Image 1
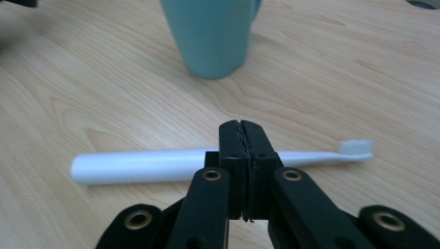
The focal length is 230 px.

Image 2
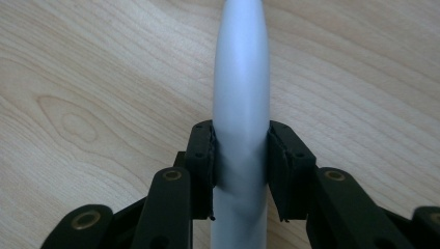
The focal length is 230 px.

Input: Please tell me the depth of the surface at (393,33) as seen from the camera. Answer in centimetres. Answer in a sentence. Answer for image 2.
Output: The surface at (393,33) lies at roughly 11.7 cm from the camera.
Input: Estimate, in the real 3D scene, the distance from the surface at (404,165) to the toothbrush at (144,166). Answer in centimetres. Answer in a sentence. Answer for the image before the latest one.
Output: The surface at (404,165) and the toothbrush at (144,166) sit about 20.0 cm from each other.
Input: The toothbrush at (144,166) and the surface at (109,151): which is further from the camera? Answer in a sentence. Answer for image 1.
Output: Measured from the camera, the farther of the toothbrush at (144,166) and the surface at (109,151) is the surface at (109,151).
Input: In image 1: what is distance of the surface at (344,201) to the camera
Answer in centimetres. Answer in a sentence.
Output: The distance between the camera and the surface at (344,201) comes out to 16.4 cm.
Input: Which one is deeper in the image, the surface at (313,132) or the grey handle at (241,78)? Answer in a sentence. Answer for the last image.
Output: When the grey handle at (241,78) and the surface at (313,132) are compared by camera distance, the farther is the surface at (313,132).
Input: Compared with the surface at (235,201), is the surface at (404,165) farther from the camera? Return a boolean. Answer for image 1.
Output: true
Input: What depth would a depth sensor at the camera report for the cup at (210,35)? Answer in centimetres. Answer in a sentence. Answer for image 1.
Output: The picture puts the cup at (210,35) at a depth of 19.8 cm.
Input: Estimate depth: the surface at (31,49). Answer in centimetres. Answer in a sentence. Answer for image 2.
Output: The picture puts the surface at (31,49) at a depth of 13.5 cm.
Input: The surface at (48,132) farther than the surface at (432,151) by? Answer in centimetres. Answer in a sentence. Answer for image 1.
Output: The distance from the camera to the surface at (48,132) minus the distance to the surface at (432,151) comes out to 4.1 cm.
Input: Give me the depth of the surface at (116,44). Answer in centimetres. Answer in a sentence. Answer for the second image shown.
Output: Along the camera's viewing axis, the surface at (116,44) is 13.0 cm out.
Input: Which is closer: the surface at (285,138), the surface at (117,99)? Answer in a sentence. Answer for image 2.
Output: Of the surface at (285,138) and the surface at (117,99), the lower depth value goes to the surface at (285,138).
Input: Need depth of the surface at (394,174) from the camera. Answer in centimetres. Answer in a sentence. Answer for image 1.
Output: Seen from the camera, the surface at (394,174) lies at a depth of 17.1 cm.
